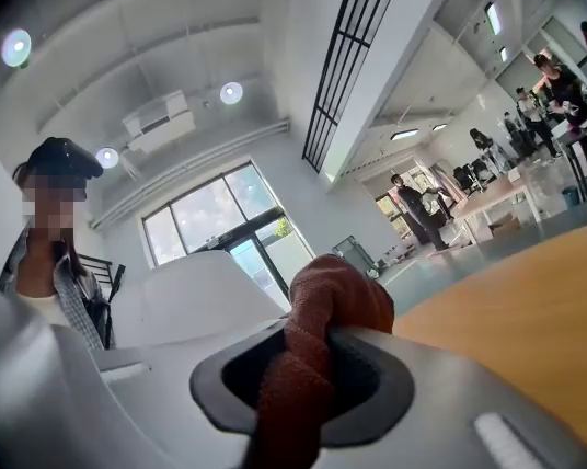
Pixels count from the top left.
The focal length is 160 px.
Q1. hey which is further back, the spot at (383, 278) or the spot at (367, 222)
Answer in a sentence.
A1. Depth comparison of the spot at (383, 278) and the spot at (367, 222): the farther is the spot at (367, 222).

Q2. How far is the spot at (252, 219) from me, looking through this camera, in feet? Answer in a sentence.
A2. In camera coordinates, the spot at (252, 219) has a depth of 14 feet.

Q3. Can you estimate how far the spot at (367, 222) is from the spot at (203, 175), in feet? Answer in a sentence.
A3. The spot at (367, 222) lies at a distance from the spot at (203, 175) of about 15 feet.

Q4. Distance from the spot at (269, 161) to the spot at (196, 194), in feet? Answer in a sentence.
A4. The distance separating the spot at (196, 194) and the spot at (269, 161) is roughly 7 feet.

Q5. How far off is the spot at (269, 161) from whoever took this picture, in feet? Answer in a sentence.
A5. The image puts the spot at (269, 161) at a depth of 14 feet.

Q6. Is the spot at (196, 194) out past 30 feet from the camera? Reply YES or NO.
A6. NO

Q7. Estimate the camera's range to the spot at (203, 175). Report lengths in feet. Answer in a sentence.
A7. From the viewpoint of this photo, the spot at (203, 175) is 14 feet away.

